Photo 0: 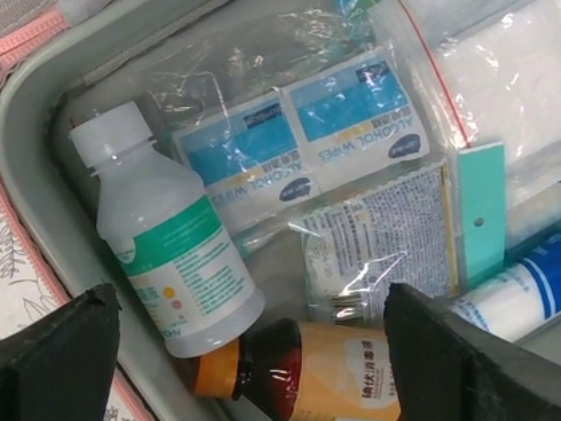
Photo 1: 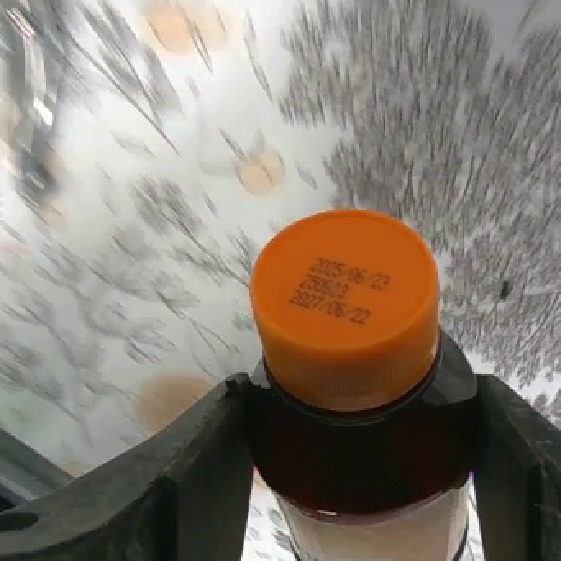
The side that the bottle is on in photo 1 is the right.
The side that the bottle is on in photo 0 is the left.
